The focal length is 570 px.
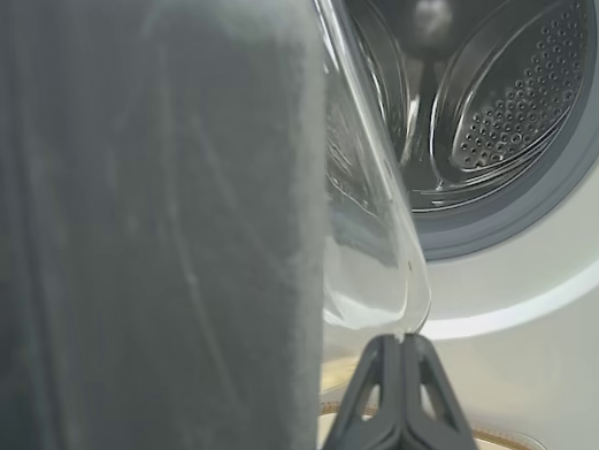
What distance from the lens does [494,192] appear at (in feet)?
1.561

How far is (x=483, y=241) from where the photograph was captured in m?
0.483

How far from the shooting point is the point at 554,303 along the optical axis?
18.68 inches

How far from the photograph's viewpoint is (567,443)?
0.542 metres

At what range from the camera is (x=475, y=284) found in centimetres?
50.6

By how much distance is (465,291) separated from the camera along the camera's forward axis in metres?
0.512

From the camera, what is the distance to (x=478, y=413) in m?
0.552

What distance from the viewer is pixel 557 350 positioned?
49.2 cm

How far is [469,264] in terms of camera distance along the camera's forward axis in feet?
1.640
